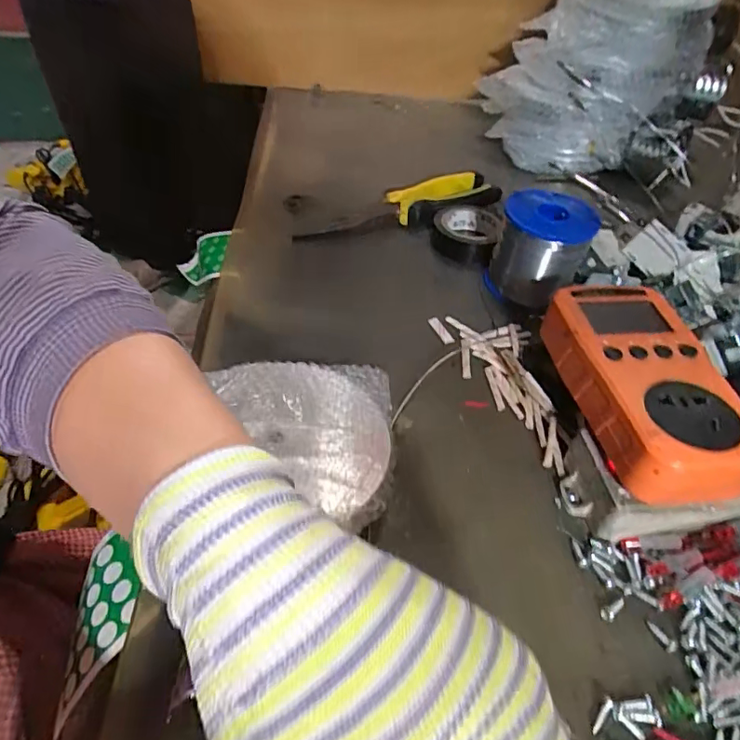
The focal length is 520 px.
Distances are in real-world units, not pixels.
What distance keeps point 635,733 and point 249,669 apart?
0.602ft

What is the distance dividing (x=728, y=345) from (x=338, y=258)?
279 millimetres

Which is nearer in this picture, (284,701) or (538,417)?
(284,701)

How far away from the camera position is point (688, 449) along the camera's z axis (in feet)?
0.734

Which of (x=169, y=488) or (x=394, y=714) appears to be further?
(x=169, y=488)

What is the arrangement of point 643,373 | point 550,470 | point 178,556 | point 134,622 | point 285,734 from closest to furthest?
point 285,734, point 178,556, point 134,622, point 643,373, point 550,470

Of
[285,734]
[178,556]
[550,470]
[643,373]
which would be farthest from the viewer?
[550,470]

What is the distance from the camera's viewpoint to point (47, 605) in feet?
1.048

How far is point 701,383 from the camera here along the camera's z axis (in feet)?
0.827

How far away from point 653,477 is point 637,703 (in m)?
0.092

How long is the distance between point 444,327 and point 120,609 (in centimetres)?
25.6

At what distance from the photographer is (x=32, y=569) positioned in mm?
331

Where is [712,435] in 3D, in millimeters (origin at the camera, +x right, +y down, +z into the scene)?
(152, 29, 230)

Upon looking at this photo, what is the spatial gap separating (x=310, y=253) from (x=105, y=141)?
82.0cm

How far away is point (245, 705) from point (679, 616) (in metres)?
0.216

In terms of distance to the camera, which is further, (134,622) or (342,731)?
(134,622)

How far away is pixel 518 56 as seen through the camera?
58.9cm

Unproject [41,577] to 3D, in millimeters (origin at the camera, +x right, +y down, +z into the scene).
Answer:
(-207, 131, 329)

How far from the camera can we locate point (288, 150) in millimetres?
509

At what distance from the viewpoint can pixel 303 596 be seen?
12.2cm

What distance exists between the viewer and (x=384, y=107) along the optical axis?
660 millimetres

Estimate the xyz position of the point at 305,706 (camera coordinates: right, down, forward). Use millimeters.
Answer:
(-14, 71, 110)

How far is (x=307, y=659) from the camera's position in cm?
11.4
